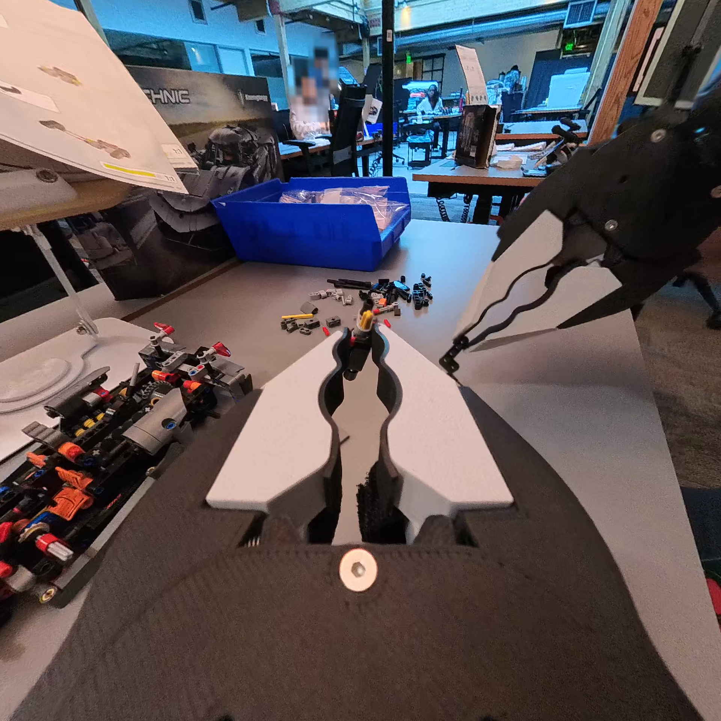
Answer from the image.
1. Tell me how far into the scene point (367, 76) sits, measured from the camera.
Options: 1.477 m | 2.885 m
2.885 m
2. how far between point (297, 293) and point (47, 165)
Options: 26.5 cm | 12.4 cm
26.5 cm
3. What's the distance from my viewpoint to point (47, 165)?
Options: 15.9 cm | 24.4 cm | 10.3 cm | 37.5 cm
24.4 cm
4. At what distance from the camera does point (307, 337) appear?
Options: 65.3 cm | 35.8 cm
35.8 cm
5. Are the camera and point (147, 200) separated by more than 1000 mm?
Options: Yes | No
No
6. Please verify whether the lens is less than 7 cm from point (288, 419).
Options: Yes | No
No
